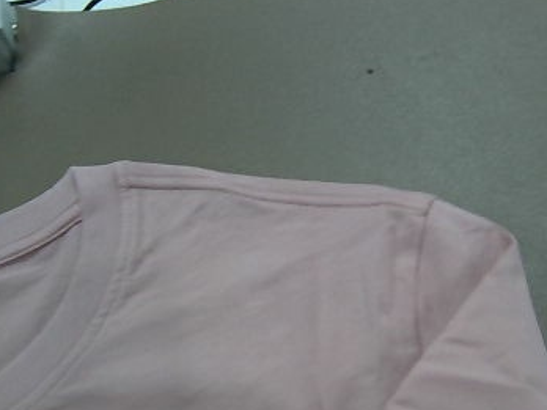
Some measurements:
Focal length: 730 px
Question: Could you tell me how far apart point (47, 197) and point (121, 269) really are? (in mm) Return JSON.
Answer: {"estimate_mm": 53}

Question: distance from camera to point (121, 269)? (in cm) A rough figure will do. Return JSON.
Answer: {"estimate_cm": 29}

